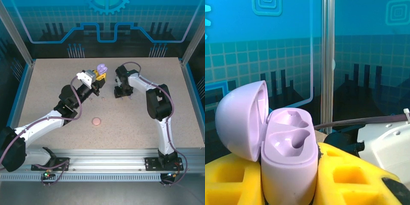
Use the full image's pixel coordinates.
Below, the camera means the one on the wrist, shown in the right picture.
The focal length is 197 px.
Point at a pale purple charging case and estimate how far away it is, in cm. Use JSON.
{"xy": [288, 162], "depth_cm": 6.0}
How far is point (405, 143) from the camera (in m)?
0.19
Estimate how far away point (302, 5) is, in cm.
71.4
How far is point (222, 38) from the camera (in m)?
0.54
